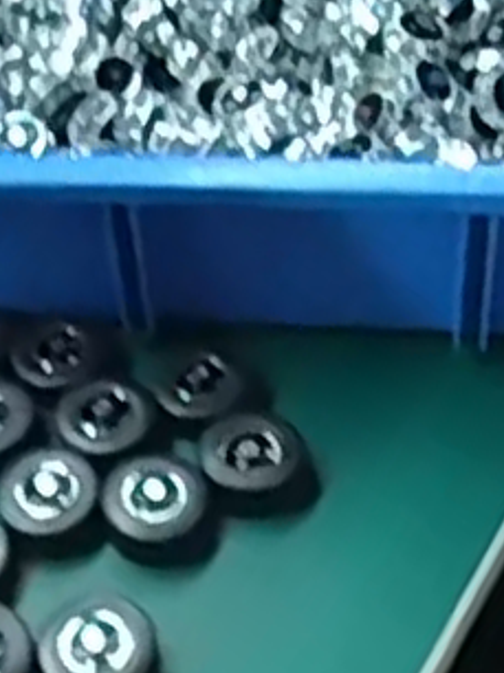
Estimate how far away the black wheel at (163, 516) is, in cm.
48.7
